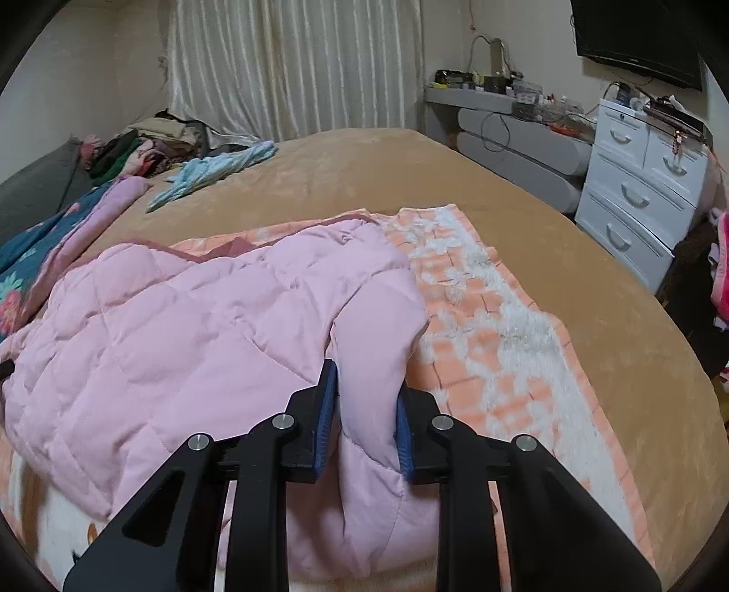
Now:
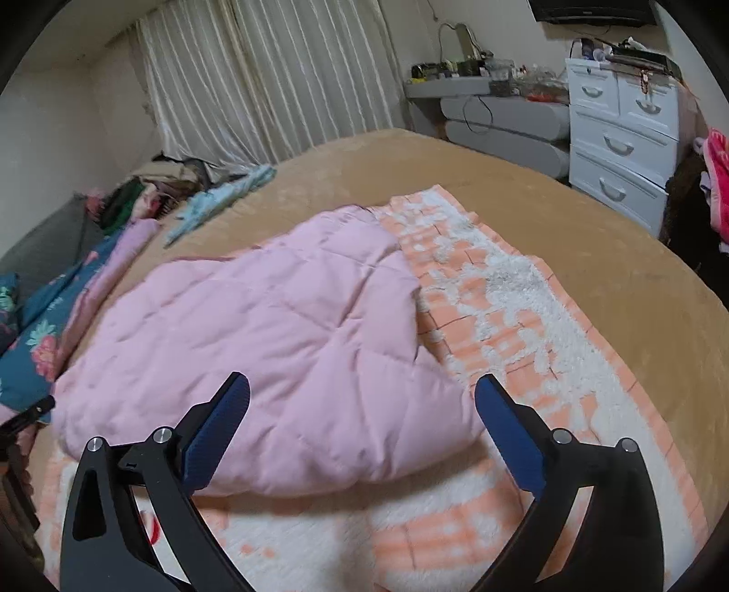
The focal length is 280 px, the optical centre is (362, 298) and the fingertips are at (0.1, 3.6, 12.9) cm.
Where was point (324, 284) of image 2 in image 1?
[306, 321]
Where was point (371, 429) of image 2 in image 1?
[351, 542]
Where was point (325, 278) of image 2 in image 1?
[308, 315]
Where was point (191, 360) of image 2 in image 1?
[128, 400]
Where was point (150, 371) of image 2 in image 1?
[82, 399]
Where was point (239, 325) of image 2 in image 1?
[191, 364]
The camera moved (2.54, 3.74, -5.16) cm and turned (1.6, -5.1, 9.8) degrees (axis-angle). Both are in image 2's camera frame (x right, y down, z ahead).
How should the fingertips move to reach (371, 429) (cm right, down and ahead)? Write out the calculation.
Same point in image 1: (351, 542)
Lens distortion: too large to triangulate
Depth ≈ 14.0 cm
Right of the camera ≈ 0.5 cm
Down from the camera ≈ 7.1 cm
From the fingertips = (right, down, depth) − fingertips = (0.5, 7.1, 14.0) − (0.1, 3.6, 12.9) = (0.4, 3.5, 1.1) cm
If I closed now, would that point be between the fingertips? no
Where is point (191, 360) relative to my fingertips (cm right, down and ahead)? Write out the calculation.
Same point in image 1: (128, 400)
Lens distortion: too large to triangulate
Depth ≈ 18.9 cm
Right of the camera ≈ -13.6 cm
Down from the camera ≈ 4.9 cm
From the fingertips = (right, down, depth) − fingertips = (-13.6, 4.9, 18.9) − (0.1, 3.6, 12.9) = (-13.7, 1.3, 6.0) cm
If I closed now, would that point be between the fingertips? no
